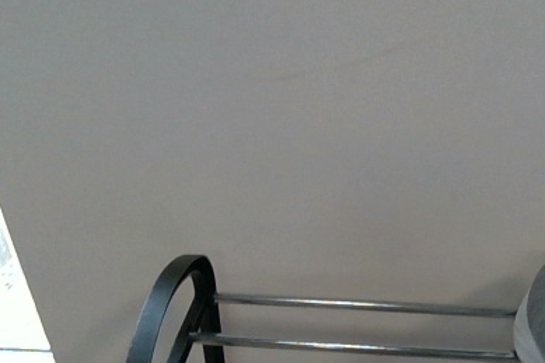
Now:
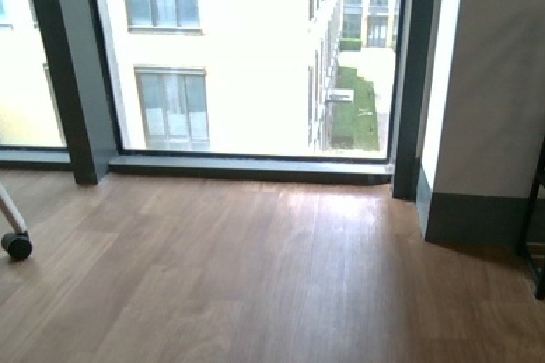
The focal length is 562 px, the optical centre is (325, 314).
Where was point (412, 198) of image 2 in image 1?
hidden
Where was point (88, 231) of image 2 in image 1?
hidden
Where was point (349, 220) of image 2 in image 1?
hidden
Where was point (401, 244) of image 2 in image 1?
hidden
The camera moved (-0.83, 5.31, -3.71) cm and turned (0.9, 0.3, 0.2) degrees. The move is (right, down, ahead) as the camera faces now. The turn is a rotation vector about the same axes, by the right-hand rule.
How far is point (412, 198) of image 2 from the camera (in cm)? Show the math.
Same point in image 1: hidden, so can't triangulate
Depth ≈ 149.6 cm
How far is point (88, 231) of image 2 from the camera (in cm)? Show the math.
Same point in image 1: hidden, so can't triangulate
Depth ≈ 132.7 cm
